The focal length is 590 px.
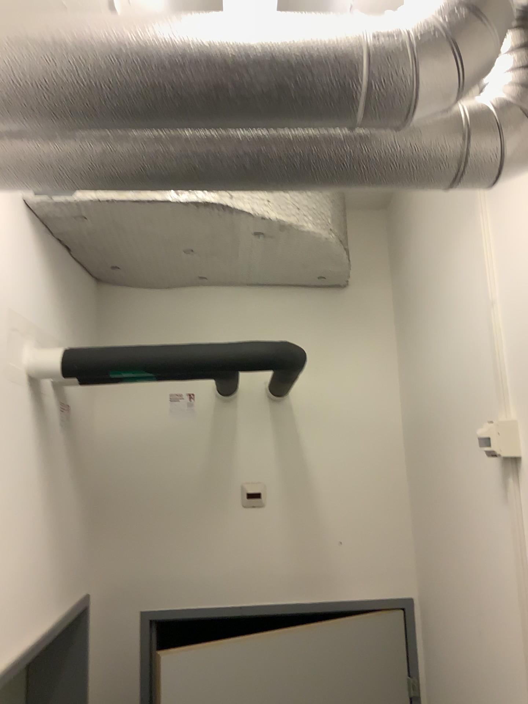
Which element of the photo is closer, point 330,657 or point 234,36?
point 234,36

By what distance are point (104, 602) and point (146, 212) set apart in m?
1.39

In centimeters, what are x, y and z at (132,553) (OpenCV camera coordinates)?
(-48, 76, 214)

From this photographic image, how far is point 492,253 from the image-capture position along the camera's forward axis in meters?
1.44

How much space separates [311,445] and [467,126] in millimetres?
1537

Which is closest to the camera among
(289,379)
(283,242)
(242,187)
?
(242,187)

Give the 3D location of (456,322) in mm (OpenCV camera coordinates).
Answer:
(556, -65, 1682)

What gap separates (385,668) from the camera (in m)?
2.08

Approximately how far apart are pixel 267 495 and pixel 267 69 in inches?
68.6

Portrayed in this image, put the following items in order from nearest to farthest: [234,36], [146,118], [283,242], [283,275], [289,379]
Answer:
[234,36]
[146,118]
[289,379]
[283,242]
[283,275]

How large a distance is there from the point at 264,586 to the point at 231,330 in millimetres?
963

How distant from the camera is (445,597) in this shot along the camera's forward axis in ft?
6.05

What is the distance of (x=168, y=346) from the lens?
5.09 ft

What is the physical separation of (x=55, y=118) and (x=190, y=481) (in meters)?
1.62

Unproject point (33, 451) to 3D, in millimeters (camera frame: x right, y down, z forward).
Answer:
(-608, 282, 1549)

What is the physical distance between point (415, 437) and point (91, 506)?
3.99ft

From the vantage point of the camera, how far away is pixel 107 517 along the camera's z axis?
2.15 m

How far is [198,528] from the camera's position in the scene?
7.13ft

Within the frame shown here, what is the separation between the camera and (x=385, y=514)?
88.2 inches

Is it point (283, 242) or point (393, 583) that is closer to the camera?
point (283, 242)

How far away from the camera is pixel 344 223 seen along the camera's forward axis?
2.47 meters

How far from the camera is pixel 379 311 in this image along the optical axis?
240 centimetres

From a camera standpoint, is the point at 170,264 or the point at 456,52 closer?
the point at 456,52
